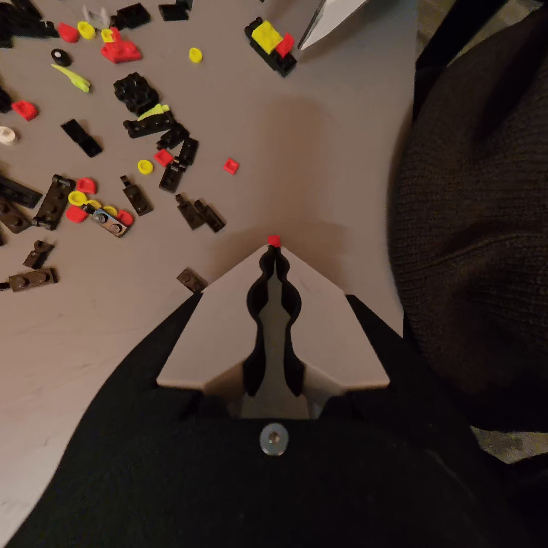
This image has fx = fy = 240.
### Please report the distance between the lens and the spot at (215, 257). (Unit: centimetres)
That's 15.5 centimetres.

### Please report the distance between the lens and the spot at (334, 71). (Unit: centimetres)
That's 19.8 centimetres.

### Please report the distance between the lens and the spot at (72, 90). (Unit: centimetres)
That's 13.7 centimetres.

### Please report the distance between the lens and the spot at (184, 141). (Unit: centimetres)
That's 15.1 centimetres.

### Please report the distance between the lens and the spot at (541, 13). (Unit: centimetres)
That's 19.2 centimetres.

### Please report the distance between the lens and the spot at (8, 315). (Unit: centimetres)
That's 12.1 centimetres.

